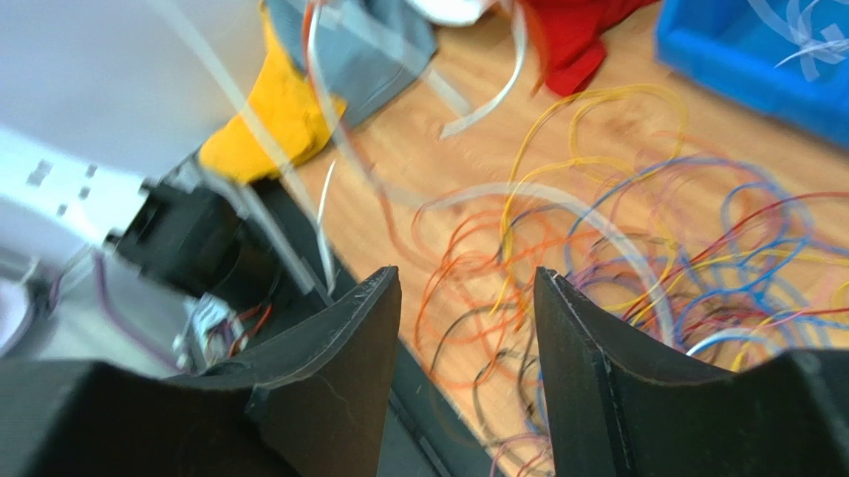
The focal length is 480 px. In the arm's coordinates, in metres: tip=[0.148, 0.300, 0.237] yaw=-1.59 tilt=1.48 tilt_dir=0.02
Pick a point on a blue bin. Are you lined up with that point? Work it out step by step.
Blue bin: at (819, 67)
Going straight down, the gripper lands at: (586, 421)
Error right in the picture: about 0.225 m
Error up in the picture: about 0.251 m
Picture right, in the arm's axes = (cos(yaw), sin(yaw)) = (cos(-1.59), sin(-1.59)) = (-0.019, -1.000)
Picture up, in the arm's axes = (-sin(yaw), cos(yaw)) = (1.000, -0.019)
Move = error right * picture right + error up * picture up = 0.225 * (-0.019, -1.000) + 0.251 * (1.000, -0.019) = (0.247, -0.230) m
New position = tip + move = (0.148, 0.300) + (0.247, -0.230) = (0.395, 0.070) m
Length of the move = sqrt(0.247^2 + (-0.230)^2) = 0.338 m
Lined up (within 0.02 m)? 0.338 >= 0.02, so no
